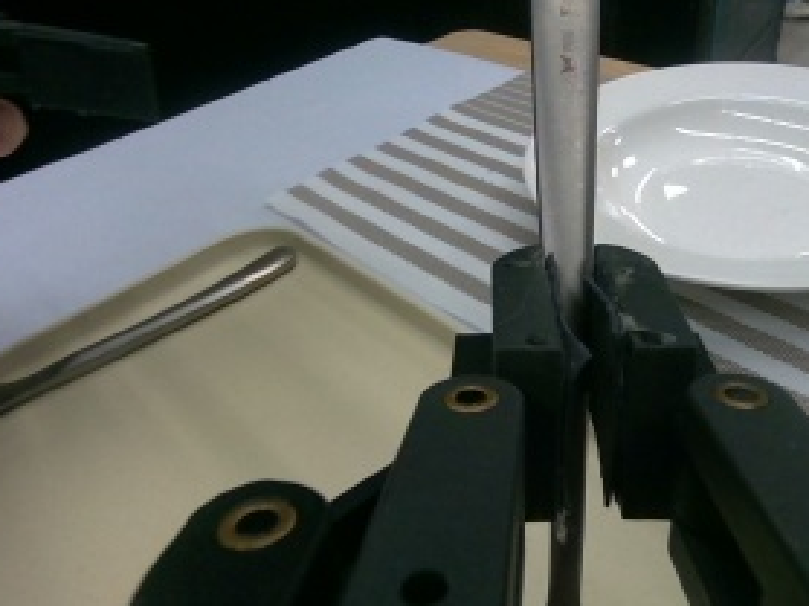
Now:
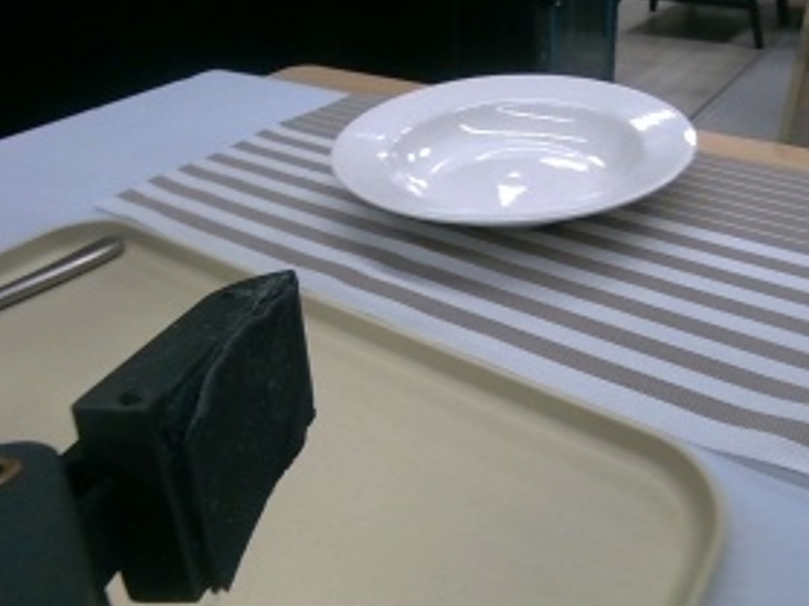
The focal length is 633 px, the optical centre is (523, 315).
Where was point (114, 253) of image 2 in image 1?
[286, 268]
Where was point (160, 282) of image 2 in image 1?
[331, 308]
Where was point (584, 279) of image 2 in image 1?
out of view
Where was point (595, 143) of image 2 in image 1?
out of view
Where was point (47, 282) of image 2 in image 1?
[219, 303]
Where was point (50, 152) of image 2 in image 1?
[221, 132]
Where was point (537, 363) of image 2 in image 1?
hidden
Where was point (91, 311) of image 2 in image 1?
[263, 346]
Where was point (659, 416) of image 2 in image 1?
out of view
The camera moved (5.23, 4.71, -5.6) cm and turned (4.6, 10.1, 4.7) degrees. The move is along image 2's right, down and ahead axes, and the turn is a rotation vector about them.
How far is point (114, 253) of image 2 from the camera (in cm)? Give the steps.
Same point in image 1: (286, 268)
Lens distortion: small
Corrected for the turn = (286, 268) rotated by (-4.6, -10.1, -4.7) degrees = (148, 343)
Shift in y = 343 - 253 = 90 px
Pixels from centre = 343 - 315 = 28 px
Depth = (focal length * move down - pixels from centre * move ahead) / shift = (633 * 4.71 - 28 * (-5.6)) / 90 = (2981.43 - (-156.8)) / 90 = 3138.23 / 90 = 34.9 cm
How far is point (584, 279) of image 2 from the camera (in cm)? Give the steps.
Same point in image 1: out of view, so can't triangulate
Depth by eye ~ 31.6 cm
